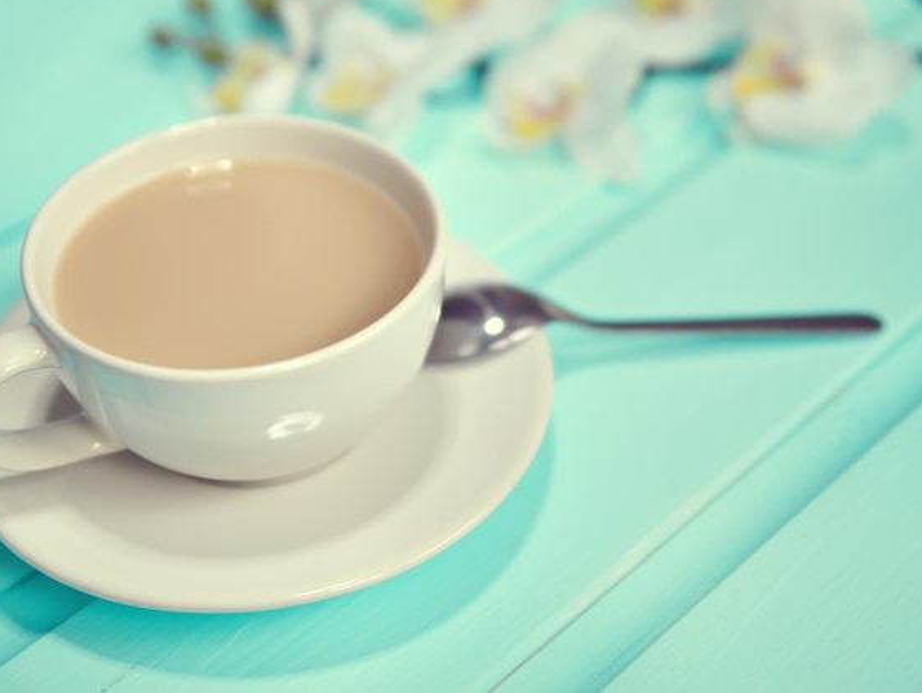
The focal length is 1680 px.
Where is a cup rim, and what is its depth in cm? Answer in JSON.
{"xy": [247, 370], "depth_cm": 37.7}
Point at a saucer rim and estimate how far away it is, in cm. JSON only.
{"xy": [330, 590], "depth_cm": 38.4}
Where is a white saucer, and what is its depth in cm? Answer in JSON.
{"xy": [277, 523], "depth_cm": 40.8}
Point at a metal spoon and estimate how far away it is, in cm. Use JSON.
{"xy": [528, 314], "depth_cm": 46.4}
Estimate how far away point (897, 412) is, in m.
0.474
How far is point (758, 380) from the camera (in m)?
0.482
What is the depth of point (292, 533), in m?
0.404
